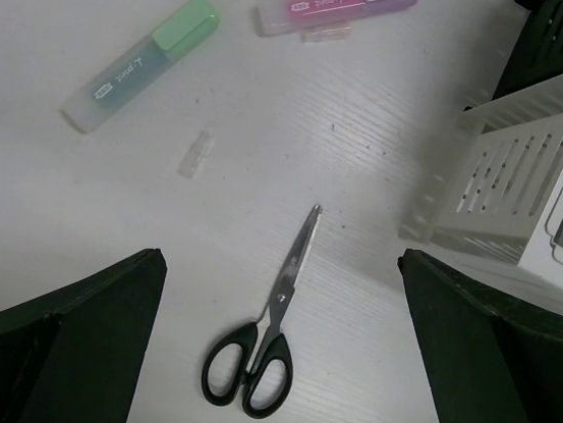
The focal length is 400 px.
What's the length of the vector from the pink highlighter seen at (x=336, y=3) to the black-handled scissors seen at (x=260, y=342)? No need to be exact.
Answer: About 245 mm.
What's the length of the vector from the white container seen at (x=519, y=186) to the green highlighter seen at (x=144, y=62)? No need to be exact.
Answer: About 237 mm.
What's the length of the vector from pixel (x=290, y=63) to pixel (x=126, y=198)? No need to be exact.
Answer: About 148 mm.
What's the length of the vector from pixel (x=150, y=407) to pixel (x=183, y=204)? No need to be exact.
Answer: About 145 mm.
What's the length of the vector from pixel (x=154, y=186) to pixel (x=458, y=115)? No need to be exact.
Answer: About 233 mm.
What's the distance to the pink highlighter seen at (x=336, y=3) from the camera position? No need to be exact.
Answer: About 274 mm.
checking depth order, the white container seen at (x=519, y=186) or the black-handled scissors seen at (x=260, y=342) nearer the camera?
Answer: The white container.
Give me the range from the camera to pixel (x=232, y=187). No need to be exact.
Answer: About 283 mm.
